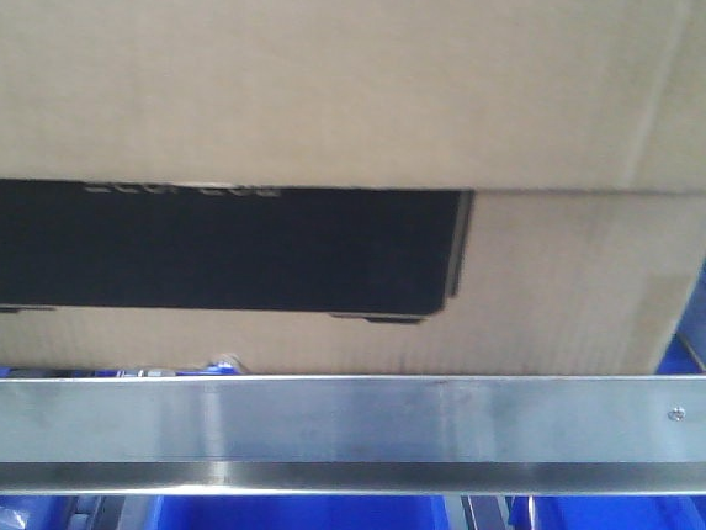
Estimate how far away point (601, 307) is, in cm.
29.0
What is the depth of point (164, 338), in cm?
30.5
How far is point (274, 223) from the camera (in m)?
0.272
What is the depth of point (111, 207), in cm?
26.8
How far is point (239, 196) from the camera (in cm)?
26.4
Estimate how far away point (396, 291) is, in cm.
28.7
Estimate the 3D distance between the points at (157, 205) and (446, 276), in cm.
13.5
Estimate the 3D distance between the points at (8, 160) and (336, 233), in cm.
13.9
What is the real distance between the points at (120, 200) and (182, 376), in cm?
10.3
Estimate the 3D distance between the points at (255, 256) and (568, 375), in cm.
17.1
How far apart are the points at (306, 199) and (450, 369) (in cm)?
12.2
